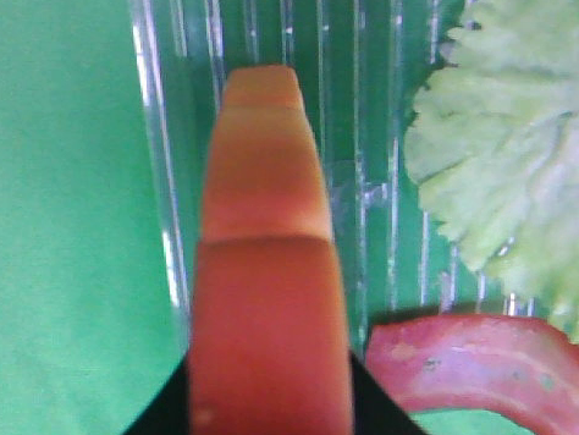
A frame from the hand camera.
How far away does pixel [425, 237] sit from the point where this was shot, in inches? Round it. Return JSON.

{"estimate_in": 8}

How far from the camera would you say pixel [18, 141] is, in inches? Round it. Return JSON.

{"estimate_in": 7}

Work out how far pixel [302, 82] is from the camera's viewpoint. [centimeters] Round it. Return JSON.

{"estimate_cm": 19}

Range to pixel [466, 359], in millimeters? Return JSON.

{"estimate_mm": 228}

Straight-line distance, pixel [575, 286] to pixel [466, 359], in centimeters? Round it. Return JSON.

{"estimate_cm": 5}

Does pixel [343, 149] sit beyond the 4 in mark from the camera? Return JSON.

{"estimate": true}

